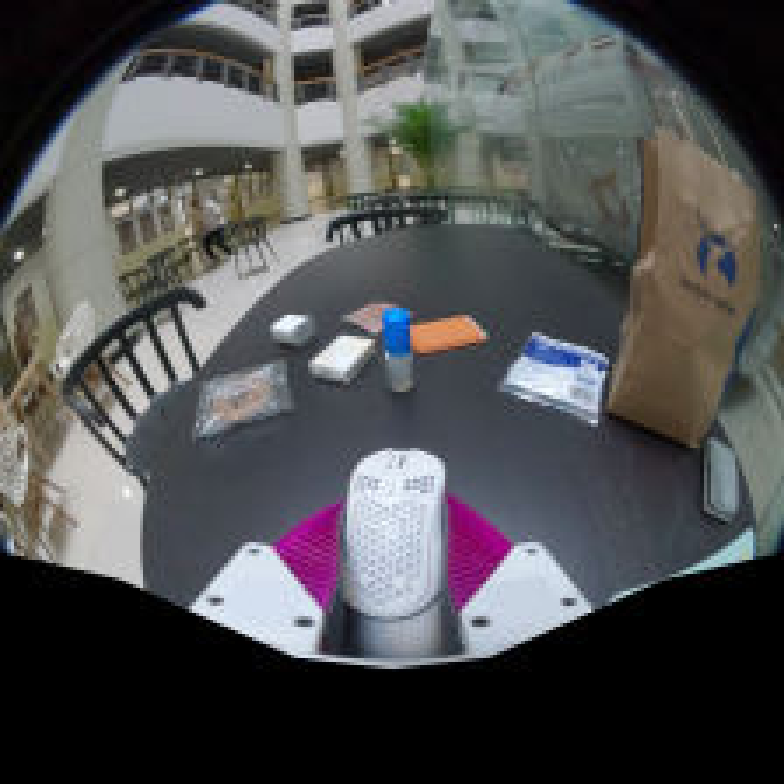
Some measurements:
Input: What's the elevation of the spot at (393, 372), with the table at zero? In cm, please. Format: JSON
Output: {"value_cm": 2.2}
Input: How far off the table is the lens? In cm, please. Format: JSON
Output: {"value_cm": 19.1}
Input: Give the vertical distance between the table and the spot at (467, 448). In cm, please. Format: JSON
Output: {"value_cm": 0.0}
